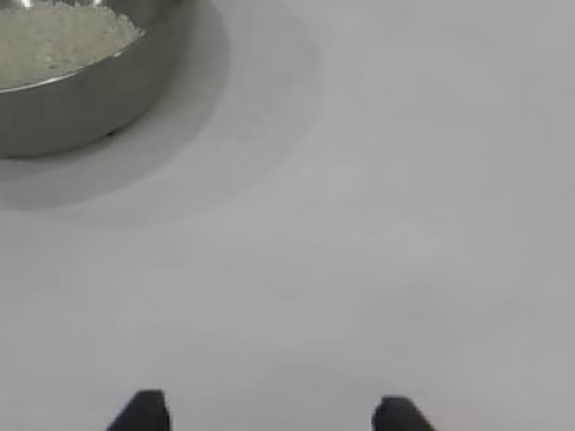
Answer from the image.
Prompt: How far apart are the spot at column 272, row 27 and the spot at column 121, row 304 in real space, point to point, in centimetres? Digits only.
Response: 18.8

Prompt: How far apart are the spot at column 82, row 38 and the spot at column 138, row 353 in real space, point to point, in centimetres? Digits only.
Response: 17.1

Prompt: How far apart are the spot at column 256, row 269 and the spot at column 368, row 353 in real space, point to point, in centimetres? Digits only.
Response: 6.5

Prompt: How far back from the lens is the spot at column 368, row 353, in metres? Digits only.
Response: 0.355

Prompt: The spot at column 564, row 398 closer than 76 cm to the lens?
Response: yes

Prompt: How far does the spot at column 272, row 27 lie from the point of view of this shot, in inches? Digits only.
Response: 18.7

